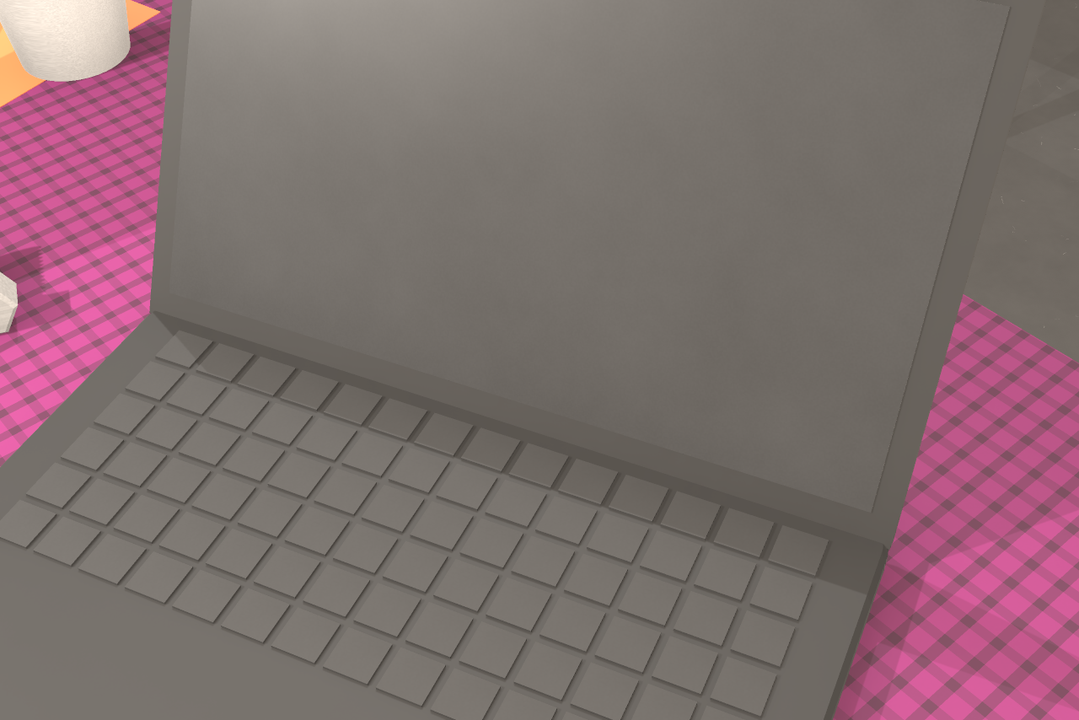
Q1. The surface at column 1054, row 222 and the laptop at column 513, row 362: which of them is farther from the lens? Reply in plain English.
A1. Ranking the surface at column 1054, row 222 and the laptop at column 513, row 362 by depth, the farther comes out as the surface at column 1054, row 222.

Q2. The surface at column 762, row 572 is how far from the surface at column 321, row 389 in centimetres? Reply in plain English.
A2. The segment joining the surface at column 321, row 389 and the surface at column 762, row 572 has a length of 17.8 cm.

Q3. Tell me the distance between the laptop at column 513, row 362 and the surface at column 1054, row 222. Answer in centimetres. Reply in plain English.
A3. The distance of the laptop at column 513, row 362 from the surface at column 1054, row 222 is about 128.1 cm.

